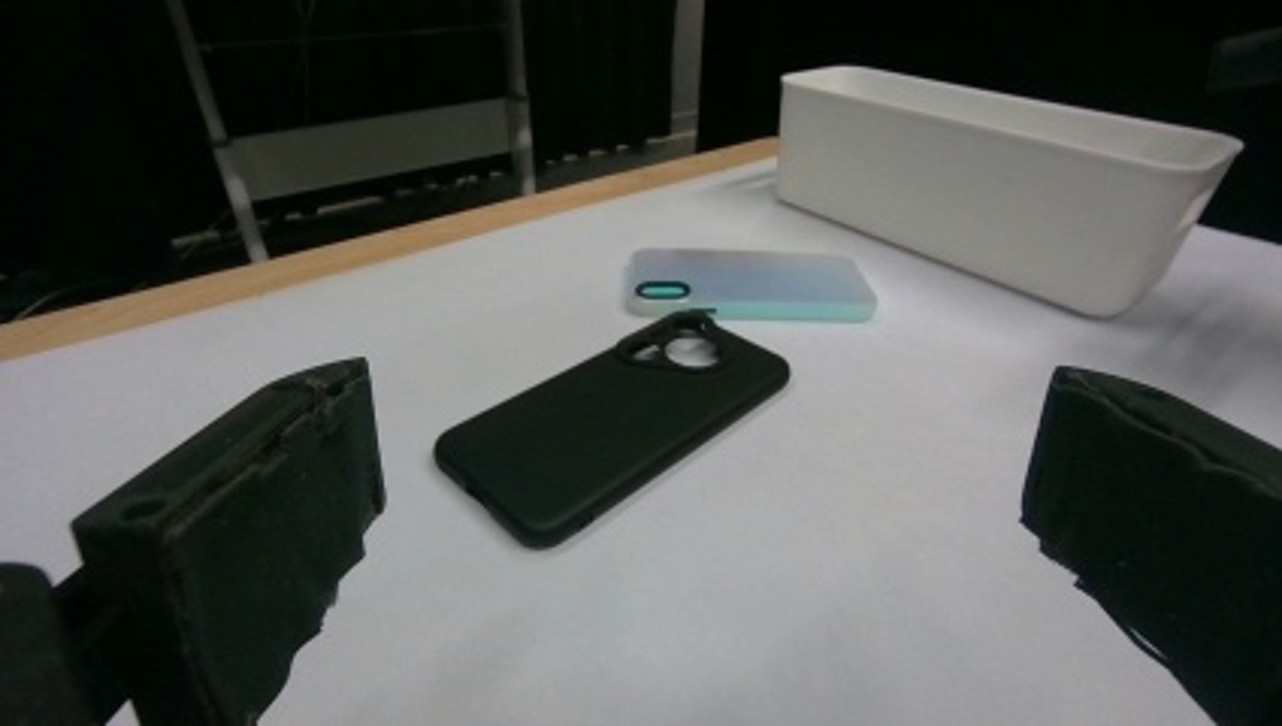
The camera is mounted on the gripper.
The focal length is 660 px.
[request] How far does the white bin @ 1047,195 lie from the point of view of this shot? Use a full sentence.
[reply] From where the picture was taken, the white bin @ 1047,195 is about 14.7 in away.
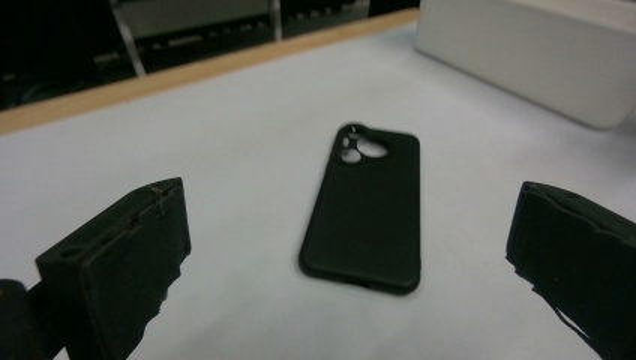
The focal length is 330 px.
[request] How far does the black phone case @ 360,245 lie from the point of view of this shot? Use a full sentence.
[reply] From where the picture was taken, the black phone case @ 360,245 is about 8.4 in away.
